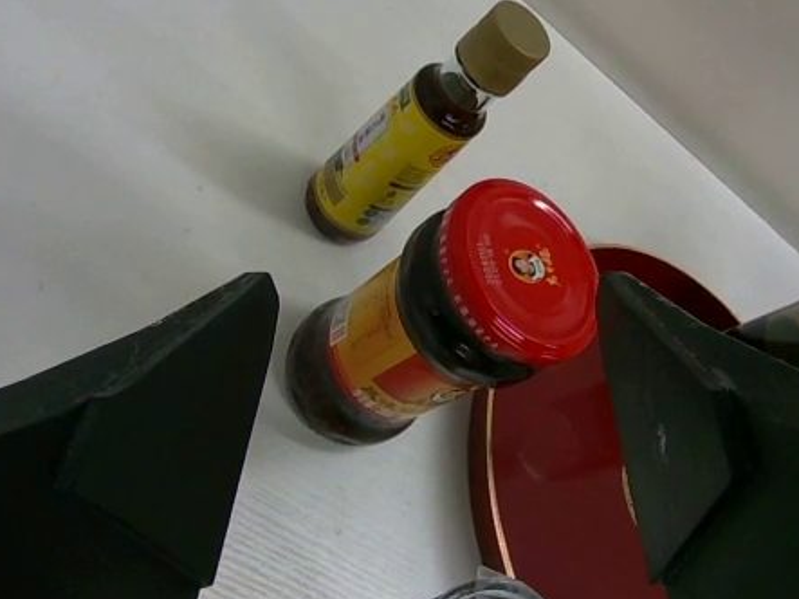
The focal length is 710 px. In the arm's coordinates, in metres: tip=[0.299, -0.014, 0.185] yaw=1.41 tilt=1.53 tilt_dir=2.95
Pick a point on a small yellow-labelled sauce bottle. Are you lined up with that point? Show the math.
Small yellow-labelled sauce bottle: at (404, 136)
Where the gripper would land if it went straight down: (164, 476)
Error right in the image ~ 0.041 m
Error up in the image ~ 0.127 m
Image right, in the arm's axes = (cos(yaw), sin(yaw)) = (cos(1.41), sin(1.41)) = (0.160, 0.987)
Image up, in the arm's axes = (-sin(yaw), cos(yaw)) = (-0.987, 0.160)
Move = error right * image right + error up * image up = 0.041 * (0.160, 0.987) + 0.127 * (-0.987, 0.160) = (-0.119, 0.061) m
Goal = tip + move = (0.299, -0.014) + (-0.119, 0.061) = (0.180, 0.047) m
Distance to move = sqrt((-0.119)**2 + 0.061**2) = 0.134 m
Lined up (within 0.02 m)? 0.134 >= 0.02, so no
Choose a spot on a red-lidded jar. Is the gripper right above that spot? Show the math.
Red-lidded jar: at (478, 300)
Where the gripper would land if it went straight down: (164, 476)
Error right in the image ~ 0.045 m
Error up in the image ~ 0.031 m
Image right, in the arm's axes = (cos(yaw), sin(yaw)) = (cos(1.41), sin(1.41)) = (0.160, 0.987)
Image up, in the arm's axes = (-sin(yaw), cos(yaw)) = (-0.987, 0.160)
Move = error right * image right + error up * image up = 0.045 * (0.160, 0.987) + 0.031 * (-0.987, 0.160) = (-0.023, 0.049) m
Goal = tip + move = (0.299, -0.014) + (-0.023, 0.049) = (0.276, 0.035) m
Distance to move = sqrt((-0.023)**2 + 0.049**2) = 0.054 m
Lined up (within 0.02 m)? 0.054 >= 0.02, so no
